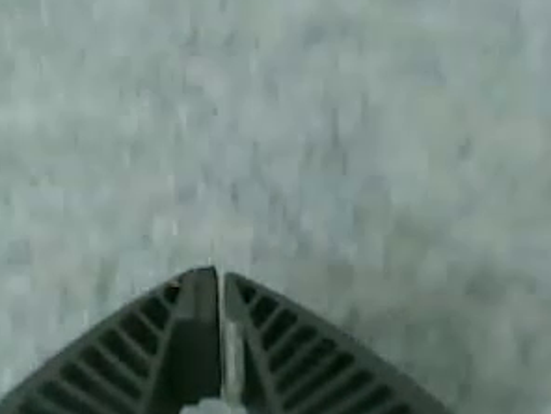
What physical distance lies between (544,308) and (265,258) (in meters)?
0.077

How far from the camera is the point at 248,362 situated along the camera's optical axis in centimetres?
11.7

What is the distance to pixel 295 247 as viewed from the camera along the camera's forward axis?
23.5 centimetres

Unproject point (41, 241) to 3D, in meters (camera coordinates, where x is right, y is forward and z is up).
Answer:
(-0.064, 0.230, -0.009)

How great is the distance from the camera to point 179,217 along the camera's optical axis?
0.237 m

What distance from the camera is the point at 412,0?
294 mm

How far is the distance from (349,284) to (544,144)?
8.2cm

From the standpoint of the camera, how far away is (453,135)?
26.2 cm

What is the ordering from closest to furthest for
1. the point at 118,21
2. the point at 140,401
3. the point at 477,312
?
the point at 140,401
the point at 477,312
the point at 118,21

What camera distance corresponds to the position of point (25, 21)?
0.274 m

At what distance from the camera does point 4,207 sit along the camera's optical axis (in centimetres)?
23.5

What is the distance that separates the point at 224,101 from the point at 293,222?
4.9 cm

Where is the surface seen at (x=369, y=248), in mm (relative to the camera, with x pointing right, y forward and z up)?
(26, 236, -12)

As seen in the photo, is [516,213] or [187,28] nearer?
[516,213]

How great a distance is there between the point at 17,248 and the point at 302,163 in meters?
0.085

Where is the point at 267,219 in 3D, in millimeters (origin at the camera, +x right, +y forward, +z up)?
(-2, 239, -3)

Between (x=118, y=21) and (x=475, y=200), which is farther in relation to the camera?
(x=118, y=21)

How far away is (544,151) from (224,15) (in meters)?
0.114

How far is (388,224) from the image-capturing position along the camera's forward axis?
0.793 ft

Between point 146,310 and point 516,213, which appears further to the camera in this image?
point 516,213

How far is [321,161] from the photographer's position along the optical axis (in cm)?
25.2

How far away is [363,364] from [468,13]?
0.213 m

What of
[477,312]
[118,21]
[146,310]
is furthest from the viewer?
[118,21]
